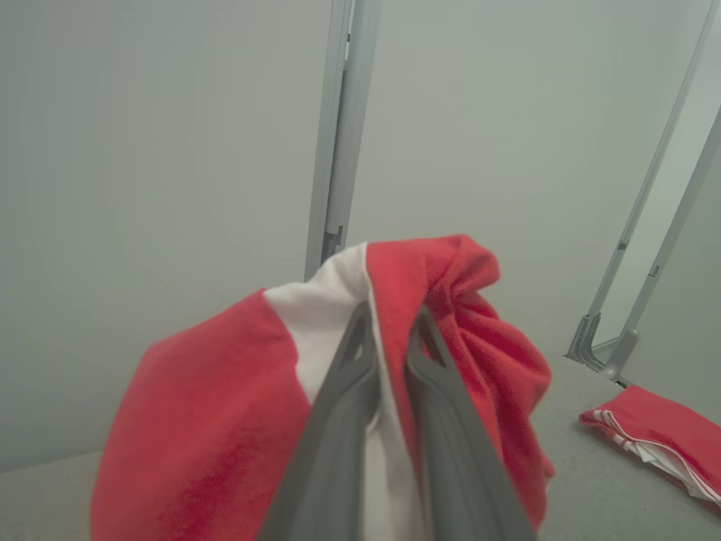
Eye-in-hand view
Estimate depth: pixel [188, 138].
Close to 49.1 cm.
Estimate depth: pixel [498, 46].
Close to 64.1 cm.
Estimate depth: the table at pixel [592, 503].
Close to 31.1 cm.
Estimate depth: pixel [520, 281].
Close to 93.0 cm.
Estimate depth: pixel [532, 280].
Close to 96.1 cm.
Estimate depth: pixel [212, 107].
Close to 49.0 cm.
